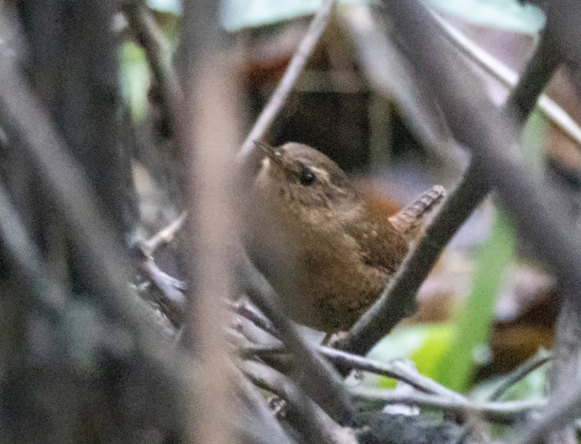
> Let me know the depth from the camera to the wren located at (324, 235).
57.3 centimetres or so.
